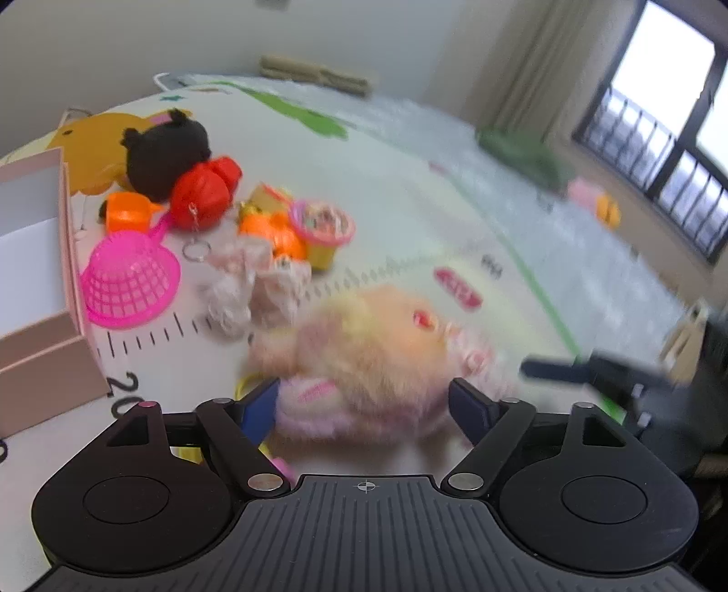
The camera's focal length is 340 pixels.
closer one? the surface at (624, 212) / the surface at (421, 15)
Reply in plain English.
Looks like the surface at (421, 15).
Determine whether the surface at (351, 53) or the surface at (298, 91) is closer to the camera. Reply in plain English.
Closer: the surface at (298, 91)
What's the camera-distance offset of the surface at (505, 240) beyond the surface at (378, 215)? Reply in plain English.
Depth difference is 108 millimeters.
